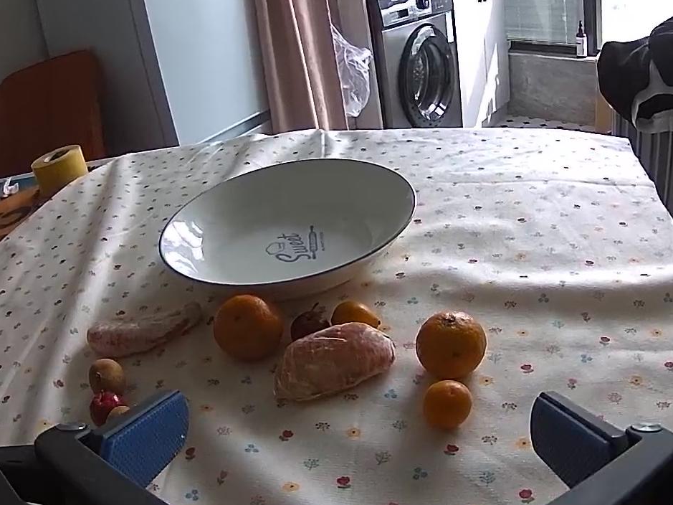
Is the long wrapped segment seen at column 145, row 331 lost if only the left half of the frame is kept?
no
Does nudging the long wrapped segment seen at column 145, row 331 on its right side, as the camera sees it, move it closer or farther, relative to the dark fruit seen at column 308, row 325?
farther
With 12 o'clock as straight ahead, which is closer to the direction of the white bowl seen at column 199, row 252 for a viewer at the camera looking where it looks: 9 o'clock or 3 o'clock?
9 o'clock
